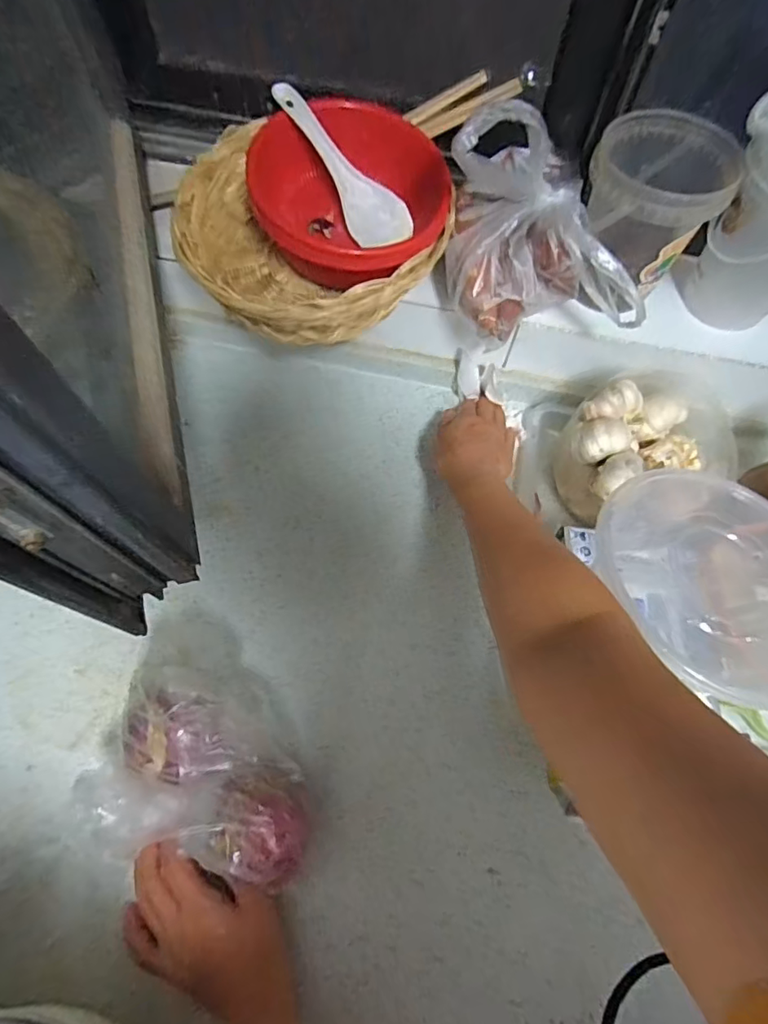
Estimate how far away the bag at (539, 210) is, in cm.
45.5
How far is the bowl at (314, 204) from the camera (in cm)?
49.6
